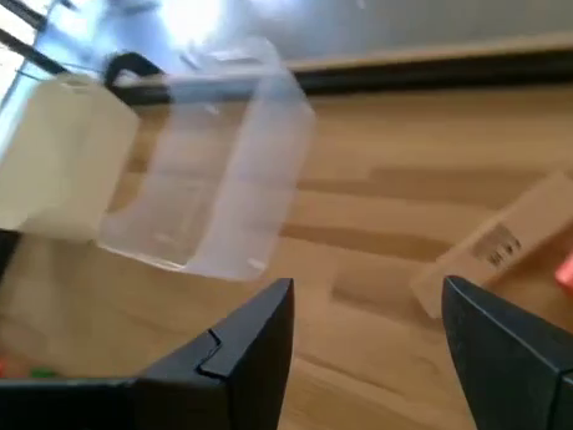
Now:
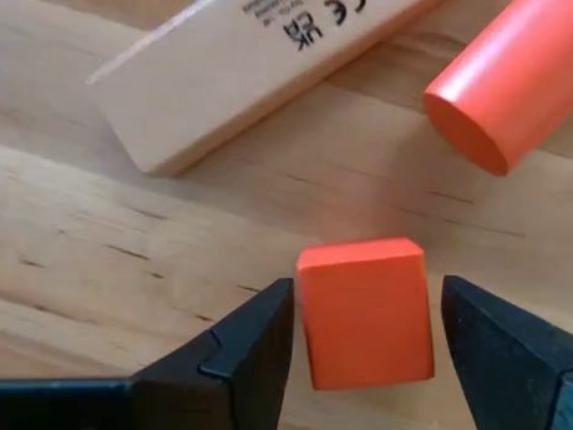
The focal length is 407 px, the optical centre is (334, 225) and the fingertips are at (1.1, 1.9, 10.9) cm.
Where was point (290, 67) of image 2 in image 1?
[490, 274]
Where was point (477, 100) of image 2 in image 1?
out of view
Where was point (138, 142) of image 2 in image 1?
[431, 307]
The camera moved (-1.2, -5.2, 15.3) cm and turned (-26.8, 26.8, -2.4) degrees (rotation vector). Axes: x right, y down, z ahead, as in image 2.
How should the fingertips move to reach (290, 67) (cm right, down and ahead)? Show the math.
Match in image 1: (490, 274)
Lens distortion: small, but the point shifts too little to triangulate reliably
Estimated depth ≈ 10.2 cm
Right of the camera = (x - centre x) × depth / focal length = (290 - 334) × 10.2 / 407 = -1.1 cm
Down from the camera = (y - centre y) × depth / focal length = (67 - 225) × 10.2 / 407 = -4.0 cm
From the fingertips = (right, down, depth) - fingertips = (-1.1, -4.0, 10.2) - (1.1, 1.9, 10.9) = (-2.2, -5.9, -0.7) cm
Would the fingertips close on that exact spot? no
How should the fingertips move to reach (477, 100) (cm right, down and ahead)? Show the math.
Match in image 1: out of view, so can't triangulate
Estimated depth ≈ 9.1 cm
Right of the camera = (x - centre x) × depth / focal length = (477 - 334) × 9.1 / 407 = 3.2 cm
Down from the camera = (y - centre y) × depth / focal length = (100 - 225) × 9.1 / 407 = -2.8 cm
From the fingertips = (right, down, depth) - fingertips = (3.2, -2.8, 9.1) - (1.1, 1.9, 10.9) = (2.1, -4.7, -1.8) cm
Would the fingertips close on that exact spot? no
